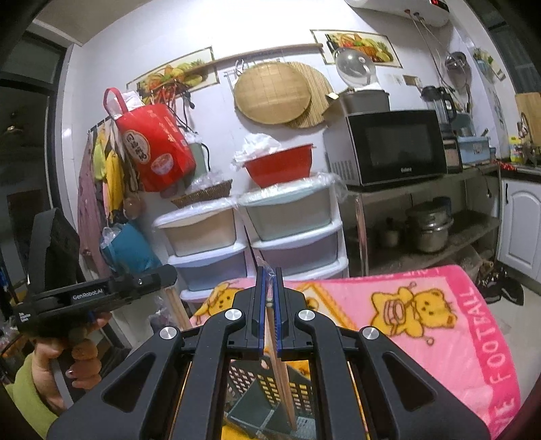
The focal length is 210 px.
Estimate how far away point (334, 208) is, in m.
0.74
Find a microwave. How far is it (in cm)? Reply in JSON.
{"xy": [395, 149], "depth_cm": 61.1}
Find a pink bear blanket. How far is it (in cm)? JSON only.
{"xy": [422, 325], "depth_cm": 30.7}
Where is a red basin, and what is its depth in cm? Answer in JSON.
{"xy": [280, 166], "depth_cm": 71.1}
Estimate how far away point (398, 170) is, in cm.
62.7
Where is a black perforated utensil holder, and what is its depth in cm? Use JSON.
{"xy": [256, 386], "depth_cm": 22.0}
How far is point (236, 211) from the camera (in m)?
0.79
